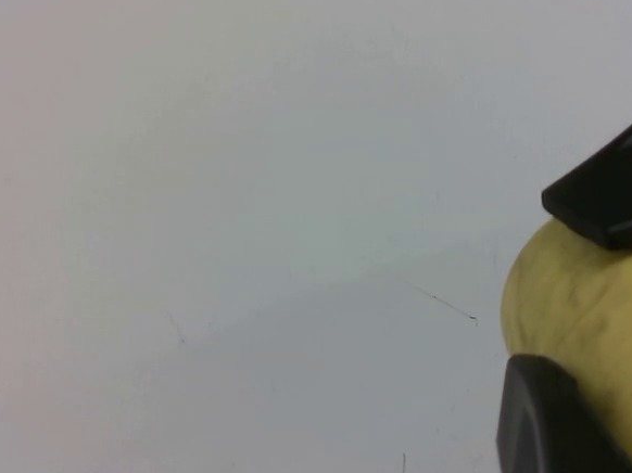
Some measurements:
The direct distance between the surface at <11, 240> and the surface at <22, 472> works out to 18.4 centimeters.
The Euclidean distance from the surface at <22, 266> to the surface at <328, 14> measures 28.8 centimeters.
Relative to the camera, the surface at <22, 266> sits at a depth of 48.2 centimeters.
The camera is separated from the surface at <11, 240> by 47.8 centimeters.
Of the surface at <38, 62> and the surface at <262, 318>, the more remote from the camera is the surface at <262, 318>.
The scene depth at the surface at <22, 472> is 51.4 centimeters.
Between the surface at <211, 285> and the surface at <262, 318>, the distance is 5.0 centimeters.
